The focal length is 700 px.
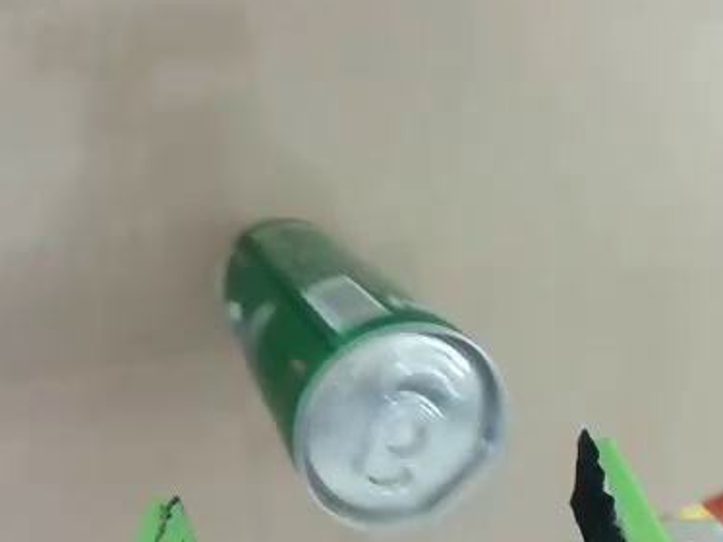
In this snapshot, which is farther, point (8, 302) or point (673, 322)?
point (673, 322)

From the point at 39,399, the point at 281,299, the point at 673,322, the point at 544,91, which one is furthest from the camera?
the point at 673,322

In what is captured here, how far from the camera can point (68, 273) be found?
25.2cm

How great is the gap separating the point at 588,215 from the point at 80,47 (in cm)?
23.4

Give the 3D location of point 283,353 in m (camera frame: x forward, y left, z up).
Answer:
(0.169, 0.019, -0.020)

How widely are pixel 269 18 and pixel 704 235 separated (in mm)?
250

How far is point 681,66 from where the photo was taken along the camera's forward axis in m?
0.319

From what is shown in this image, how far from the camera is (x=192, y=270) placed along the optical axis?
26.8 cm

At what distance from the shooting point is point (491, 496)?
0.342 m

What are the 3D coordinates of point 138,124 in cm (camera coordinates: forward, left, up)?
(24.9, 8.3, 5.6)

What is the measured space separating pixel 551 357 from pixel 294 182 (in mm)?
154

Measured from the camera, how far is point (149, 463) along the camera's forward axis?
0.280 m

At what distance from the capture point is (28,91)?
0.232 meters

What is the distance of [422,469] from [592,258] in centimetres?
20.0

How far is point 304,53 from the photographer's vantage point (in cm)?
26.2

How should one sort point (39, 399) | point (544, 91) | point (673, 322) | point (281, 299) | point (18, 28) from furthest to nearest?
point (673, 322)
point (544, 91)
point (39, 399)
point (18, 28)
point (281, 299)

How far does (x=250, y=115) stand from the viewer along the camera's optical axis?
0.858 ft

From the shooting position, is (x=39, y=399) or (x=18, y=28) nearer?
(x=18, y=28)

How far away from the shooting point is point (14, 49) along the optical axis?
0.744ft

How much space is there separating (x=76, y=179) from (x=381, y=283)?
0.440 feet

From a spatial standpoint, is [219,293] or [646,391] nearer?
[219,293]

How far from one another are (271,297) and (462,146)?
0.440 ft

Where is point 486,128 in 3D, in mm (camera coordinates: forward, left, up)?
(293, -54, 62)
